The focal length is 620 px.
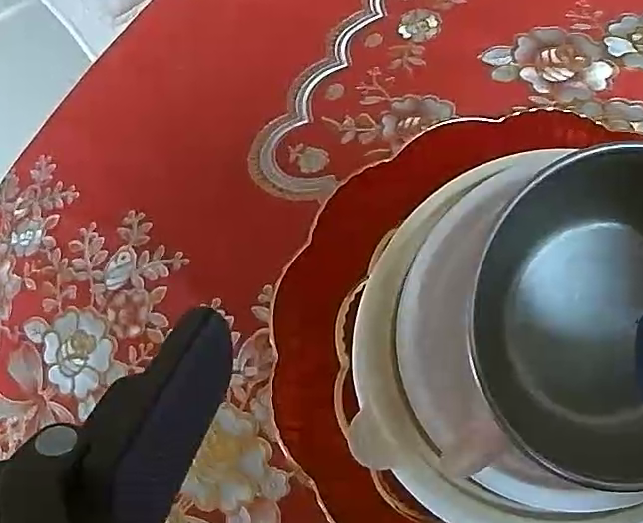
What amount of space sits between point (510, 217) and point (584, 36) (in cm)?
21.7

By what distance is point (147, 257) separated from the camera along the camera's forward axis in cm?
33.5

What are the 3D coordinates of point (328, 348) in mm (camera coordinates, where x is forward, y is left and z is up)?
(237, -2, -34)

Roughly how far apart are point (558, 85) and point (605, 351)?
18.4 cm

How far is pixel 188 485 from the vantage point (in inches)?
10.87

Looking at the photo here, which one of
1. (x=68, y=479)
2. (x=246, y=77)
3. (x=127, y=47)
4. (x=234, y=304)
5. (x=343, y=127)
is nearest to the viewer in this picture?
(x=68, y=479)

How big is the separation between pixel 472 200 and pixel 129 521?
0.174 metres

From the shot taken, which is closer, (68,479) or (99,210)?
(68,479)

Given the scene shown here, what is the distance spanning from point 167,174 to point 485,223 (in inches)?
8.30

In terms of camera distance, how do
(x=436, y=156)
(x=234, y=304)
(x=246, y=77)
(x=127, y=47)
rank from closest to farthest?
(x=436, y=156) → (x=234, y=304) → (x=246, y=77) → (x=127, y=47)

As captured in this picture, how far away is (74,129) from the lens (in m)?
0.398

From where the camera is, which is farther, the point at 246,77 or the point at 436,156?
the point at 246,77

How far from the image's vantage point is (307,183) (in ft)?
1.078

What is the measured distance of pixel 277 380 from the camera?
23.7cm

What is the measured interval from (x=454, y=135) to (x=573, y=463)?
0.154m

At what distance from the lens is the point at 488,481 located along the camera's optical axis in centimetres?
18.3

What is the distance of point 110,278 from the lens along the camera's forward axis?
1.101ft

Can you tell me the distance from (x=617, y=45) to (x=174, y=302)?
0.288 m

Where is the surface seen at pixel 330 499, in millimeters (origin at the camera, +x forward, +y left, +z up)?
(212, 0, -86)

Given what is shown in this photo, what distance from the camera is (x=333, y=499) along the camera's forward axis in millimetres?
211

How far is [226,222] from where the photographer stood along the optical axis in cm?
33.1

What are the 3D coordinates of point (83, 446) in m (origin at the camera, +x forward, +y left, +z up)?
(0.084, 0.036, -0.028)

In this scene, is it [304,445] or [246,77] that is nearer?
[304,445]
